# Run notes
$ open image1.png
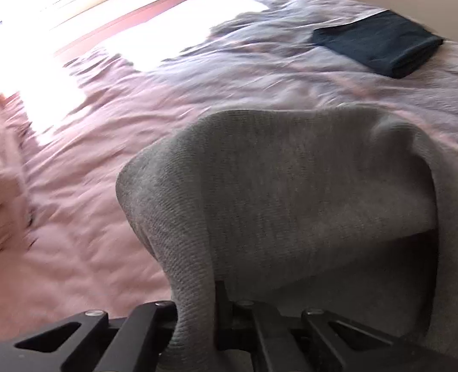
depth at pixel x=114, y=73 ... 0.902 metres.
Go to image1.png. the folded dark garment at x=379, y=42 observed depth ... 0.719 metres.
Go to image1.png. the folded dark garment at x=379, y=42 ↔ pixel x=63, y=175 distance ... 0.843 metres.
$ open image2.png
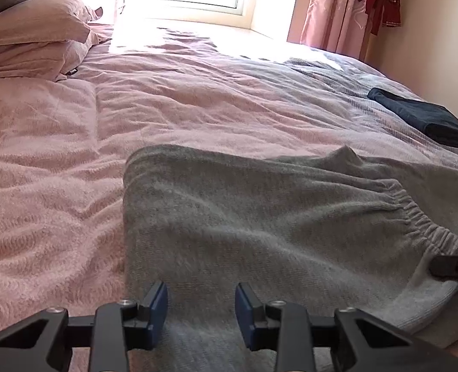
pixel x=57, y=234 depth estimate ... 0.226 metres.
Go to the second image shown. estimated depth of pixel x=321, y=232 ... 0.249 metres.
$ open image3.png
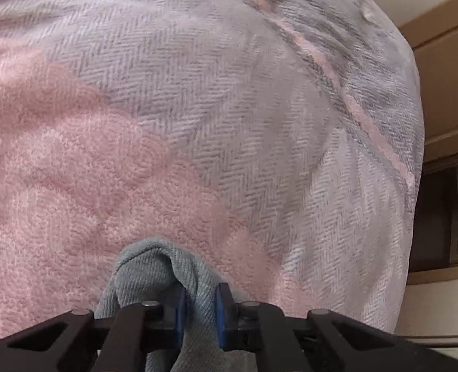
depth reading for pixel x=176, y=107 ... 0.210 metres.
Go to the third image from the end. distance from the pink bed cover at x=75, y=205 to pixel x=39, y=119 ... 0.450 metres.
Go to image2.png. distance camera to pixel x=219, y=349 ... 0.147 metres.
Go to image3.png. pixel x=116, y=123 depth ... 0.189 metres.
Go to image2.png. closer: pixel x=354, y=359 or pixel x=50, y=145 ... Pixel x=354, y=359.
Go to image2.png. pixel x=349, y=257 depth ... 0.234 metres.
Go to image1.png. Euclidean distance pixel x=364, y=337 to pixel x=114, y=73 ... 0.991 metres.
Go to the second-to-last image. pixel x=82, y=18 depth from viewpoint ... 0.684 metres.
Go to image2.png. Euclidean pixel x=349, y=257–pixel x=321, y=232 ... 0.031 metres.
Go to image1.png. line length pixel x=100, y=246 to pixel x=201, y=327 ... 0.451 metres.
